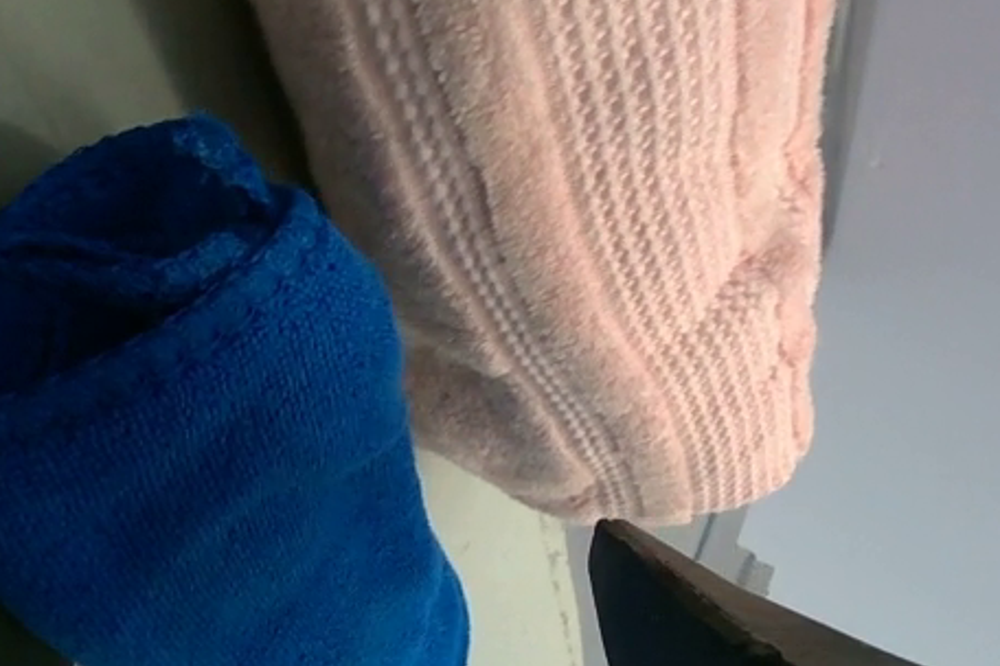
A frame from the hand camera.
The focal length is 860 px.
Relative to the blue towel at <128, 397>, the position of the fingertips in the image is lower.
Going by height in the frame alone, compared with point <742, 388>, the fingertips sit lower.
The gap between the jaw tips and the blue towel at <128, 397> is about 6.8 centimetres.
